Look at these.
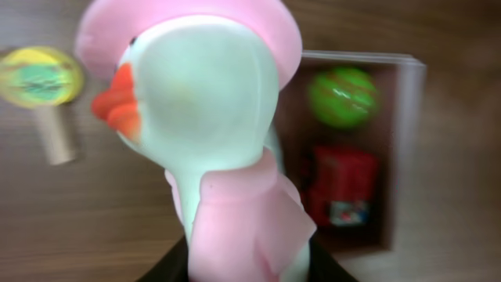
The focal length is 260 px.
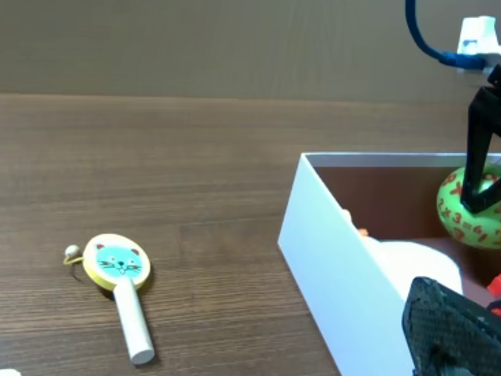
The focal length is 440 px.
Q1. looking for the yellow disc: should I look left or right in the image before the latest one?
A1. left

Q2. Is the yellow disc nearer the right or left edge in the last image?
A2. left

